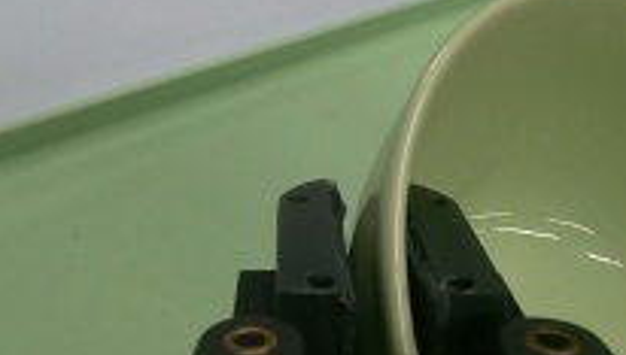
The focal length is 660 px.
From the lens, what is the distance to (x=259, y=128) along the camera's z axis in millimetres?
225

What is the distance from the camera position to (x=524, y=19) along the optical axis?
13.1cm

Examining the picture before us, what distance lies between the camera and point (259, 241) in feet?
0.655

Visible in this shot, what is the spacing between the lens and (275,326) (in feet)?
0.238

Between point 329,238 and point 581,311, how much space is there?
104mm

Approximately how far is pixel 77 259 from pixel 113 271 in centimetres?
1.0

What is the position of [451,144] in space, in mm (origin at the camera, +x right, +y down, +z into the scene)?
(31, -7, 150)

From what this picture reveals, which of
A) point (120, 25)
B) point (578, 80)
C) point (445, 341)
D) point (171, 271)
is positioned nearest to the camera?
point (445, 341)

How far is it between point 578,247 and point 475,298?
0.108 metres

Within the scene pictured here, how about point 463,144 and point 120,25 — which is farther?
point 120,25

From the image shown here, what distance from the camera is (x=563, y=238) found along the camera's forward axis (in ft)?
0.560

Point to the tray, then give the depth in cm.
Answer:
(62, 232), 18.2 cm

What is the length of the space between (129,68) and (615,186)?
6.11 inches

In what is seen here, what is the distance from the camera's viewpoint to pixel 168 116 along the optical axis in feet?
0.705

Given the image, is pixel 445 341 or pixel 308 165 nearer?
pixel 445 341

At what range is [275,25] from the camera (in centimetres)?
25.9

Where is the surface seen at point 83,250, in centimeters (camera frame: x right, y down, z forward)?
(-6.4, 2.0, 18.0)

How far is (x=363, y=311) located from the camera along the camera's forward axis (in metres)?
0.087
